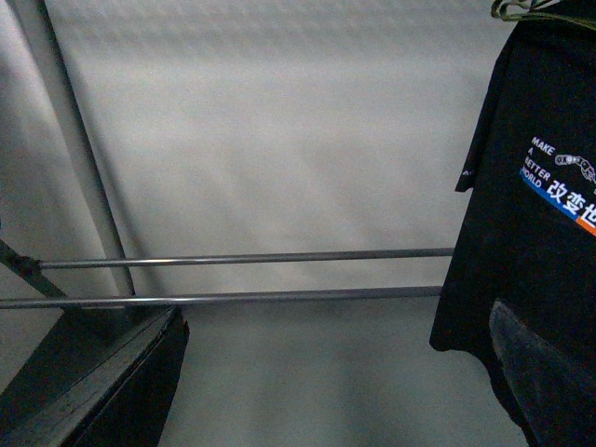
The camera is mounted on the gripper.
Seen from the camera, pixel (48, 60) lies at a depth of 104.7 cm.
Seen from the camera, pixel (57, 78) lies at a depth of 108.1 cm.
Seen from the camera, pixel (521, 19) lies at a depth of 57.4 cm.
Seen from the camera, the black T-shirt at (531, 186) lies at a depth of 64.0 cm.
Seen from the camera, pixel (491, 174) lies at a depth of 71.0 cm.
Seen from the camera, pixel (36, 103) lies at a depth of 106.4 cm.
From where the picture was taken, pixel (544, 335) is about 8.2 cm away.
